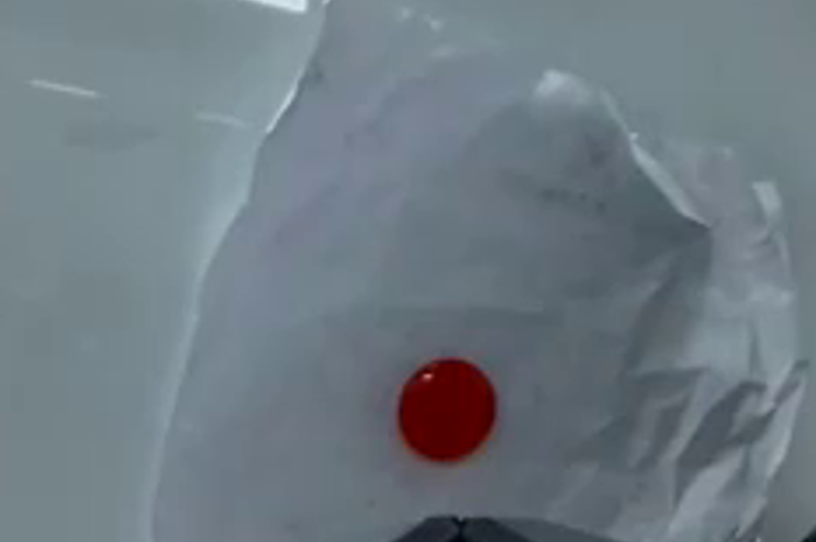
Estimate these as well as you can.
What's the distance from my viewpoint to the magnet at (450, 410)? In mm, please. 153 millimeters.
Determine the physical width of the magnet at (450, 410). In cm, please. 3.0 centimeters.
